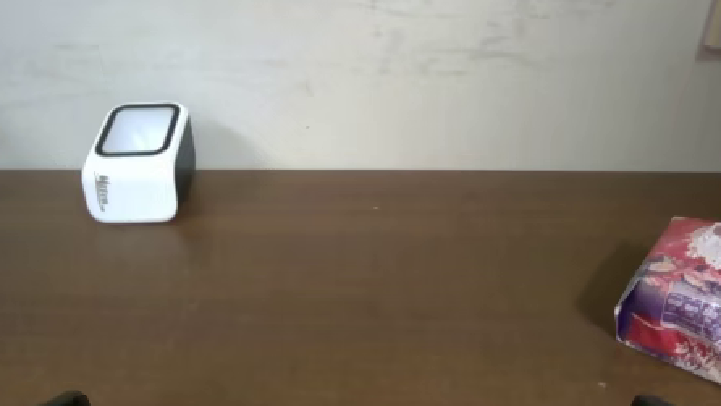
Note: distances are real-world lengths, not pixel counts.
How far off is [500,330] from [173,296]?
0.252 metres

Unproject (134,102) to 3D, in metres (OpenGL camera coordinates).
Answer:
(-0.266, 0.118, -0.621)

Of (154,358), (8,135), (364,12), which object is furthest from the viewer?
(8,135)

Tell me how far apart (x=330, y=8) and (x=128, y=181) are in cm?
27.5

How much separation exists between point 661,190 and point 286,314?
17.04 inches

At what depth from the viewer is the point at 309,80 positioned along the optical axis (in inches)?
23.67

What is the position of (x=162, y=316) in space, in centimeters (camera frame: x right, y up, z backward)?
(-15.0, -8.6, -39.1)

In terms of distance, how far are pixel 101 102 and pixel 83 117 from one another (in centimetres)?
3.2

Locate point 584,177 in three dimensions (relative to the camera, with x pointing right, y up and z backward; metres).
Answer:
(0.256, 0.029, -0.605)

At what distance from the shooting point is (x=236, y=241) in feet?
1.607

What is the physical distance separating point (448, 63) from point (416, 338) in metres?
0.336

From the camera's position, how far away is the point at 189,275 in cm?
44.1

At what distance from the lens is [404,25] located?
57.2 cm

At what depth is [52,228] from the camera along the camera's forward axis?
51.7 centimetres

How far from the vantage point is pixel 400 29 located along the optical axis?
0.573 m

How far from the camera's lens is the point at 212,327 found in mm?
379

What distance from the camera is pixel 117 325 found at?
1.254 feet

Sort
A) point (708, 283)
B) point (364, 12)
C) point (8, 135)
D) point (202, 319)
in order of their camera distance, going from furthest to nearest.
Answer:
point (8, 135)
point (364, 12)
point (202, 319)
point (708, 283)

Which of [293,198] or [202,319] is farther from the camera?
[293,198]

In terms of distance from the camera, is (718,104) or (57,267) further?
(718,104)

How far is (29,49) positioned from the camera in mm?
601

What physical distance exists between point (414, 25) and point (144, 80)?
31.3 cm

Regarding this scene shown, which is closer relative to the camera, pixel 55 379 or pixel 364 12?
pixel 55 379
